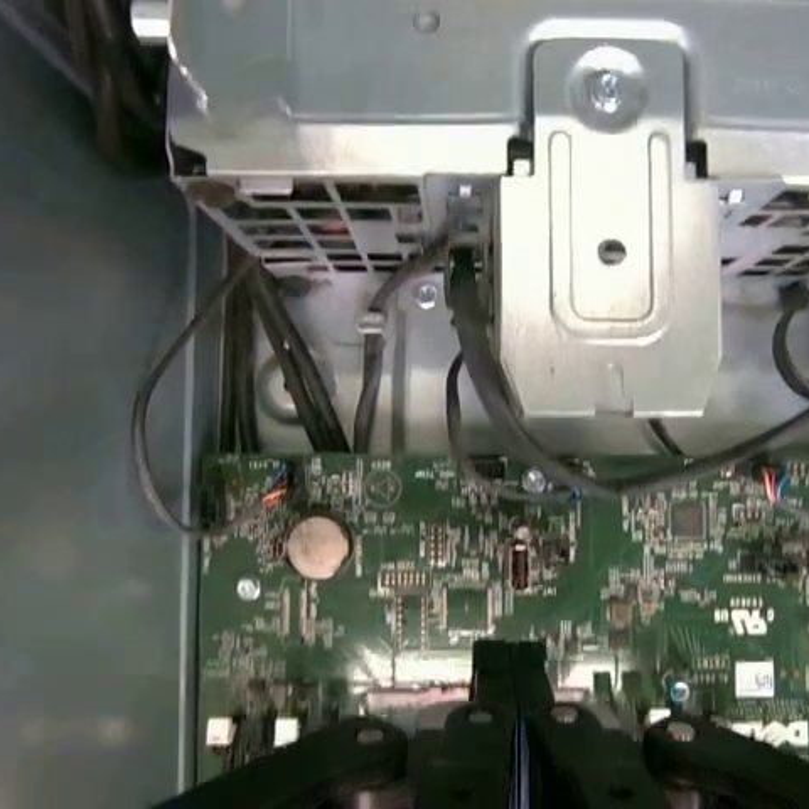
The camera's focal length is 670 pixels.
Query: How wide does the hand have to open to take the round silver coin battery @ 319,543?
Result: 2.0 cm
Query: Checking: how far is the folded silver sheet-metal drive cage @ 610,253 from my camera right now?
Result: 14.6 cm
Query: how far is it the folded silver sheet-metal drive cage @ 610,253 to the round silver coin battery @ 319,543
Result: 13.1 cm
